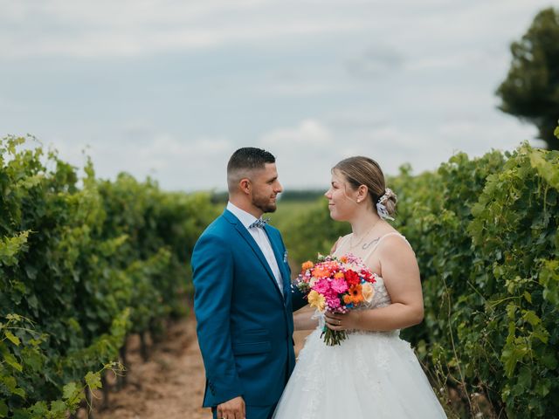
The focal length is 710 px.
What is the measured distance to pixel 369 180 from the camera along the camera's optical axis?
418cm

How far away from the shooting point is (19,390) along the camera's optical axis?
4.29 m

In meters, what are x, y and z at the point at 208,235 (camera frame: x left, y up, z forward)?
(0.40, -0.14, 4.00)

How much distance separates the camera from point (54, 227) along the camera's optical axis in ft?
20.2

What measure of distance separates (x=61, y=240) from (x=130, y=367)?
4809mm

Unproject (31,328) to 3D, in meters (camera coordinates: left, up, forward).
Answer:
(1.90, -0.91, 5.47)

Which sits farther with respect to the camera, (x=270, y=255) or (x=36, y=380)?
(x=36, y=380)

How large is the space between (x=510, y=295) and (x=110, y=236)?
263 inches

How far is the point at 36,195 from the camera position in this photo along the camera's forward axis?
19.1 feet

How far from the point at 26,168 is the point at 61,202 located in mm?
521

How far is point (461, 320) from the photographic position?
5676 mm

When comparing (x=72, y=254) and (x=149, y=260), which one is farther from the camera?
(x=149, y=260)

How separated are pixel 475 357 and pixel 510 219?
1.20 meters

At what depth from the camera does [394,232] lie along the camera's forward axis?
4070 millimetres

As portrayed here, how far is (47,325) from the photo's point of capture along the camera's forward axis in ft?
19.6

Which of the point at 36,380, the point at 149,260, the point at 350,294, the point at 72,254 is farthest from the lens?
the point at 149,260

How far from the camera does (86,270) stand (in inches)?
289

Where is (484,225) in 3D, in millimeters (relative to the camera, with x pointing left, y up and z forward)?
(-1309, -103, 4562)

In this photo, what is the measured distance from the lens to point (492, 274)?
4797 millimetres

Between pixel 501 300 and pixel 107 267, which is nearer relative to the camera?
pixel 501 300

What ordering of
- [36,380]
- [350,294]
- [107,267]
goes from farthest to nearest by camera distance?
[107,267], [36,380], [350,294]

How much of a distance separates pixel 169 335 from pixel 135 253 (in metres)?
3.13

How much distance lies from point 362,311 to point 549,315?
1049mm
